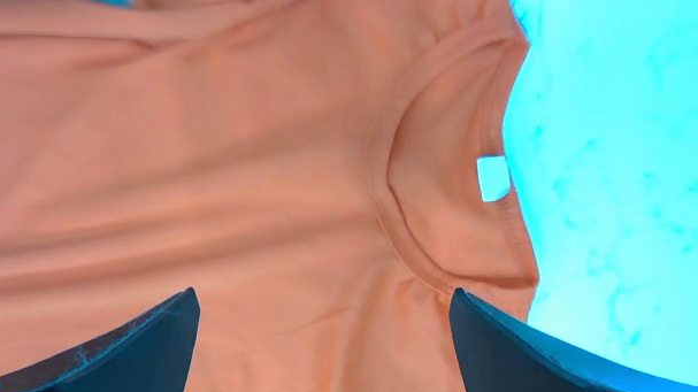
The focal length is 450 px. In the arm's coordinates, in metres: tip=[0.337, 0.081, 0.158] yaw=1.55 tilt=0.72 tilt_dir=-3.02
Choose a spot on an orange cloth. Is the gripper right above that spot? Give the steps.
Orange cloth: pixel (259, 138)
Going straight down, the gripper lands at: (351, 239)
Gap right in the picture ≈ -0.058 m
Gap up in the picture ≈ 0.064 m
Picture right, in the arm's axes = (cos(yaw), sin(yaw)) = (cos(1.55), sin(1.55)) = (0.021, 1.000)
Picture up, in the arm's axes = (-sin(yaw), cos(yaw)) = (-1.000, 0.021)
Move = gap right × picture right + gap up × picture up = -0.058 × (0.021, 1.000) + 0.064 × (-1.000, 0.021) = (-0.065, -0.057) m
Goal = tip + move = (0.337, 0.081) + (-0.065, -0.057) = (0.272, 0.024) m
Distance to move = √((-0.065)² + (-0.057)²) = 0.086 m
Lined up (within 0.02 m)? 0.086 ≥ 0.02, so no
